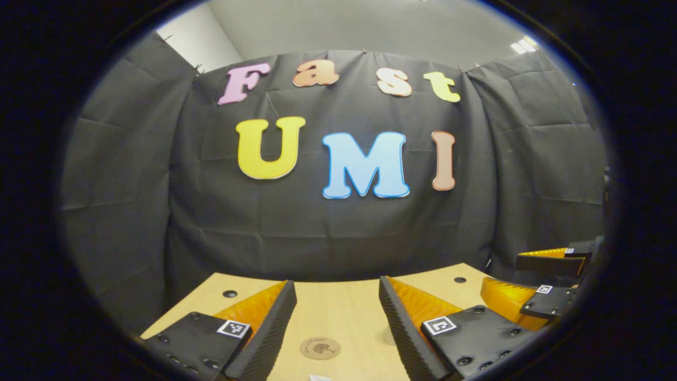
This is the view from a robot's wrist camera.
Camera distance of the spot at pixel (x=408, y=74) (cm)? 92.5cm
Tell me the distance between the spot at pixel (x=343, y=200) and the spot at pixel (x=488, y=209). I need it in cm. 91.6cm
Tell me the distance from the viewpoint to the spot at pixel (x=231, y=197). I need it in cm. 85.4cm
Between the spot at pixel (x=283, y=114) and the spot at pixel (x=206, y=205), what's the distance (cm)? 71.3cm
Does the spot at pixel (x=488, y=209) sit beyond the 200cm mark from the camera? (yes/no) no
Estimate depth: the spot at pixel (x=206, y=205). I need it in cm. 84.0cm
